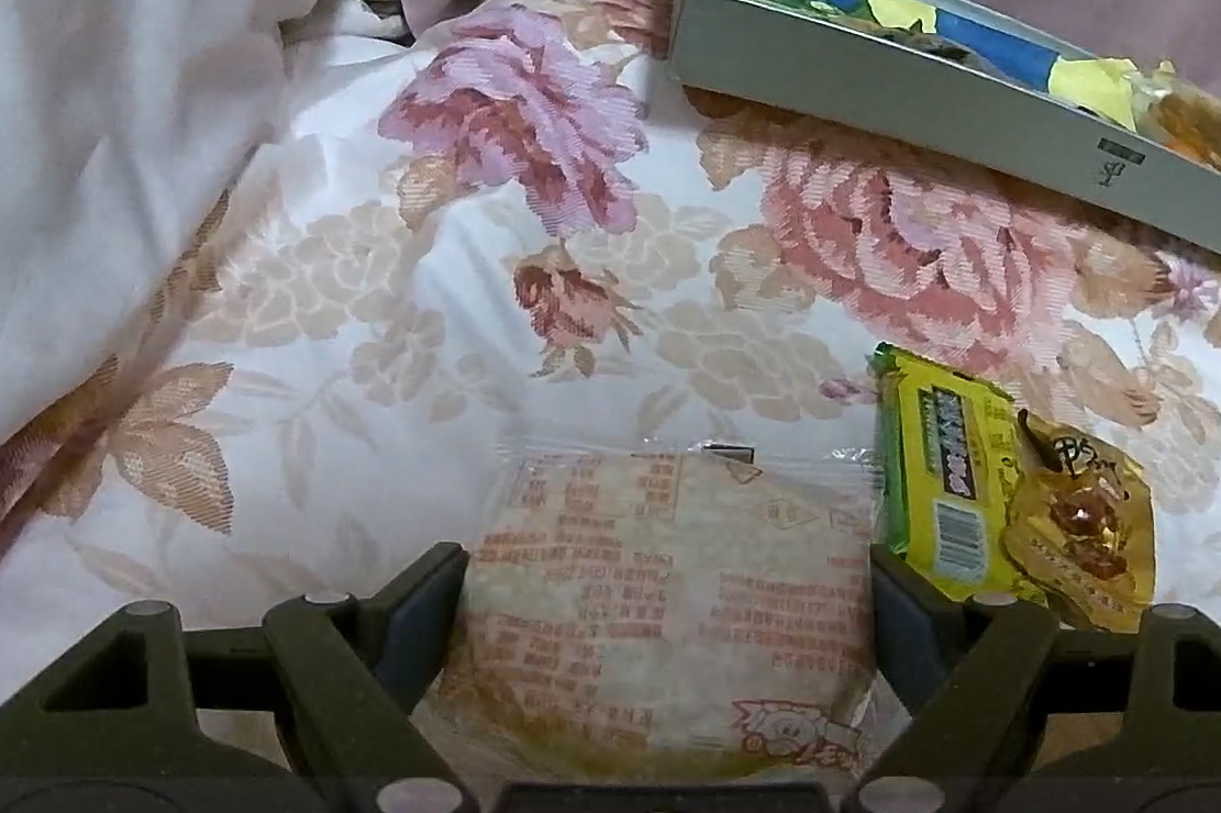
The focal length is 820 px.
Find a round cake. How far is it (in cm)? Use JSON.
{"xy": [663, 596], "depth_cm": 11.6}
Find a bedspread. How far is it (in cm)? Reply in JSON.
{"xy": [433, 290], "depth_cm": 25.3}
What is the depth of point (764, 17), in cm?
26.5
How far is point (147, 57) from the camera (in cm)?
18.2
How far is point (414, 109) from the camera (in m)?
0.303
